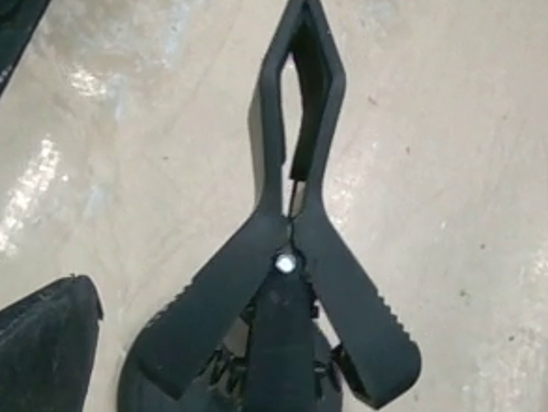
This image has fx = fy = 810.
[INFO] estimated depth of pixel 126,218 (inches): 17.0
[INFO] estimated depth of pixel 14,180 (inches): 17.1
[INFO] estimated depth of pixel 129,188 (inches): 17.2
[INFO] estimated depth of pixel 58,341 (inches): 5.0
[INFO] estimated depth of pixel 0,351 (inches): 4.2
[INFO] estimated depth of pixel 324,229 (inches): 5.9
